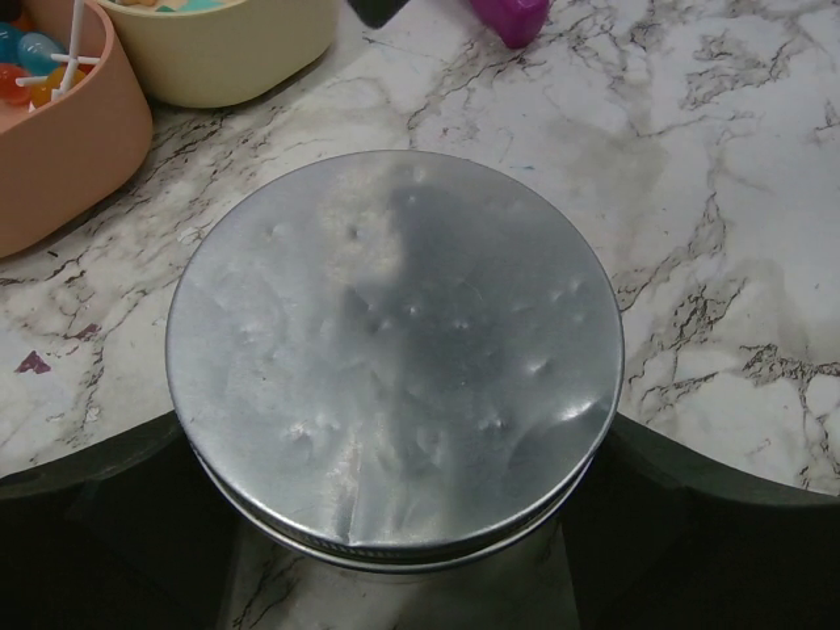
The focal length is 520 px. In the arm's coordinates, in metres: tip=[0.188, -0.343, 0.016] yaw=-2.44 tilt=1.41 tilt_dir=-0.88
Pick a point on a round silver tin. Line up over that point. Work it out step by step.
Round silver tin: at (395, 347)
Going straight down, the gripper lands at: (401, 386)
Offset right in the picture ~ -0.001 m
Offset up in the picture ~ -0.019 m, ignoring height (the point only appears above the landing spot because of the viewpoint)
Picture right, in the arm's axes = (cos(yaw), sin(yaw)) = (cos(-2.44), sin(-2.44)) = (-0.764, -0.645)
Picture up, in the arm's axes = (-sin(yaw), cos(yaw)) = (0.645, -0.764)
Move = offset right * picture right + offset up * picture up = -0.001 * (-0.764, -0.645) + (-0.019) * (0.645, -0.764) = (-0.011, 0.015) m
Goal = tip + move = (0.188, -0.343) + (-0.011, 0.015) = (0.177, -0.328) m
Length of the move = sqrt((-0.011)**2 + 0.015**2) = 0.019 m
Lined up before the move (within 0.02 m)? 0.019 < 0.02, so yes
